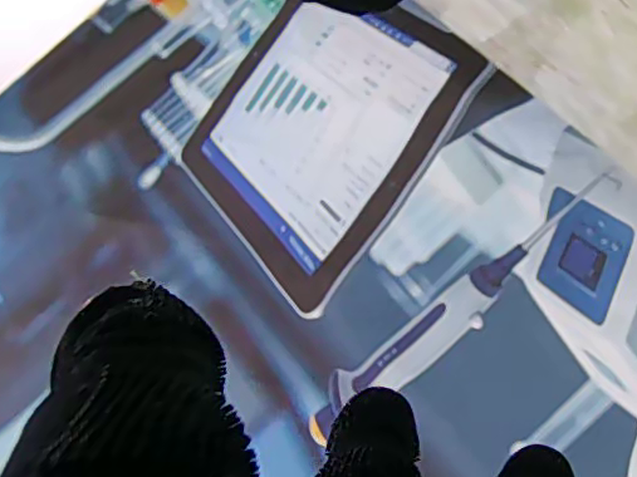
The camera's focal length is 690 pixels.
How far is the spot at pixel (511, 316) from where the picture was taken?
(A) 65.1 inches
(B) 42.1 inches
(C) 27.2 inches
C
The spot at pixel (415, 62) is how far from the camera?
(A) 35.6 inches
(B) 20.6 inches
A
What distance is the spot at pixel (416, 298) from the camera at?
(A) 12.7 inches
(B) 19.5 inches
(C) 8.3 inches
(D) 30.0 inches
D
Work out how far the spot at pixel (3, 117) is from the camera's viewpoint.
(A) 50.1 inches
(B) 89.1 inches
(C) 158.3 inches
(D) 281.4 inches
A
